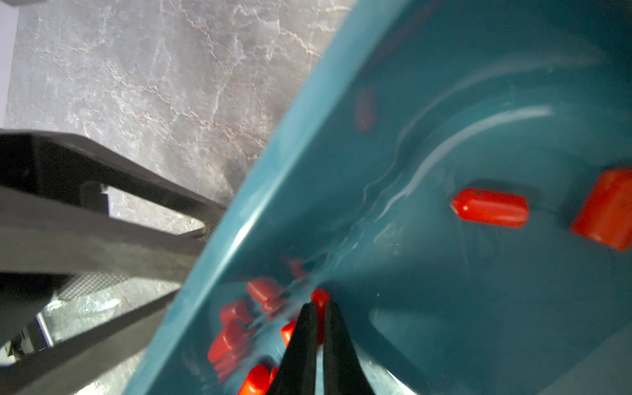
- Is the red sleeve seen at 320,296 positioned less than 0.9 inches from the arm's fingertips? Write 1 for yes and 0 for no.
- 1
